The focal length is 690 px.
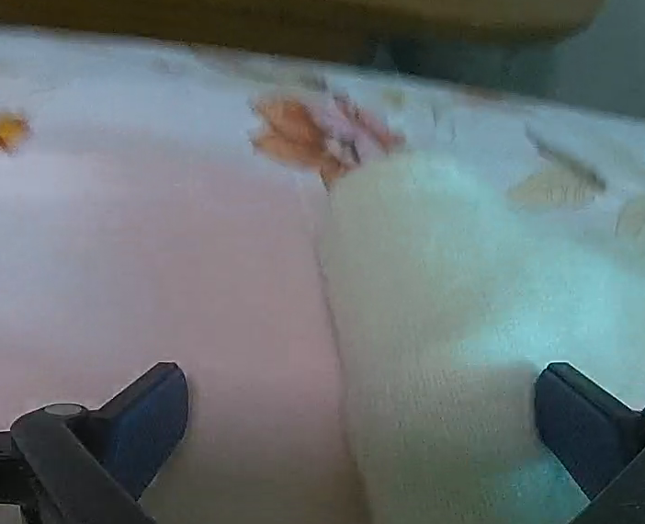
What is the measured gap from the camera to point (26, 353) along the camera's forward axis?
14.8 cm

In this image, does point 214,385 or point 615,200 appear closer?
point 214,385

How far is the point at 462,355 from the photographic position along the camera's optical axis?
144 millimetres

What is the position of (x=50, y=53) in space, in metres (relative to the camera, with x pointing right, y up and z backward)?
(-0.100, 0.074, -0.230)

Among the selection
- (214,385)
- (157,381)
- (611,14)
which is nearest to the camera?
(157,381)

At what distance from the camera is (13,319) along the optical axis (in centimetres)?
15.3

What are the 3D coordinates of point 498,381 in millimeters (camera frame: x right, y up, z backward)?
(37, -25, -140)

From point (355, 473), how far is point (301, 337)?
3.9 centimetres

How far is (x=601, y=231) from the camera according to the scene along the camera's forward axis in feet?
0.799

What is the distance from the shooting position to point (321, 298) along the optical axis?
186 mm

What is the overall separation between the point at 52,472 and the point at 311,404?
0.086 metres

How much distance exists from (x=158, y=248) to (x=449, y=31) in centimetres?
45.7

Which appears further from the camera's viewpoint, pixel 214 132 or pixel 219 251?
pixel 214 132

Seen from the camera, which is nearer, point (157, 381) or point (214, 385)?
point (157, 381)

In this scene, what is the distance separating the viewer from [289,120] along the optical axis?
9.43 inches

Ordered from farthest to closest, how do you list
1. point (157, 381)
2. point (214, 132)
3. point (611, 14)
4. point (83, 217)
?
point (611, 14), point (214, 132), point (83, 217), point (157, 381)

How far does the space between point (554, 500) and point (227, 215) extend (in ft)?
0.389

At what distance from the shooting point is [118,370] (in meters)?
0.154

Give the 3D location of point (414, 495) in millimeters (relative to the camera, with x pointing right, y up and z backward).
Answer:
(18, -47, -132)

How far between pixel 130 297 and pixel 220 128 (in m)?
0.080

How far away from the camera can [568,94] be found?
1.147m

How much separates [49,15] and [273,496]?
0.468m

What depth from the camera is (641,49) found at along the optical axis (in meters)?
1.091
